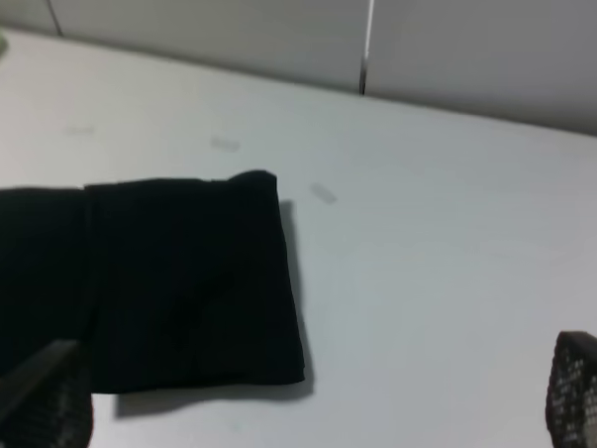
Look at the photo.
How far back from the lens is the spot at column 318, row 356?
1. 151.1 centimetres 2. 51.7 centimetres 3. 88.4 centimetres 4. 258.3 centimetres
2.
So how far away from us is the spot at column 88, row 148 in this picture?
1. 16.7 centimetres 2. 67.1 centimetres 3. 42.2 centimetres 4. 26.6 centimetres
2.
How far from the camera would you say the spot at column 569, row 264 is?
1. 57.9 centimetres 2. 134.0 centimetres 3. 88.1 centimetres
1.
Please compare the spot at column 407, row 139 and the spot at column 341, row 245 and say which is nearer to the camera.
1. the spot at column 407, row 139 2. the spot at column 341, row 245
2.
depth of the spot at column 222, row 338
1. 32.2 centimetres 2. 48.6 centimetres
2.
